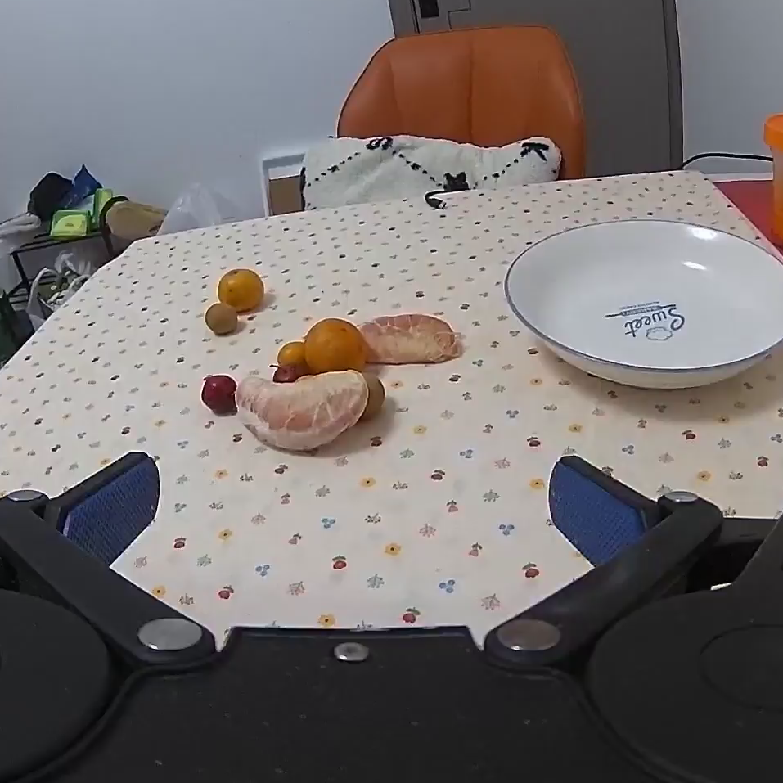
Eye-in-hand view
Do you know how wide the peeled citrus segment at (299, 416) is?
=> 0.039 m
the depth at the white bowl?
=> 0.390 m
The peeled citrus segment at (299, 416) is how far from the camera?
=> 0.324 m
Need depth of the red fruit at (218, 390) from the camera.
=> 0.372 m
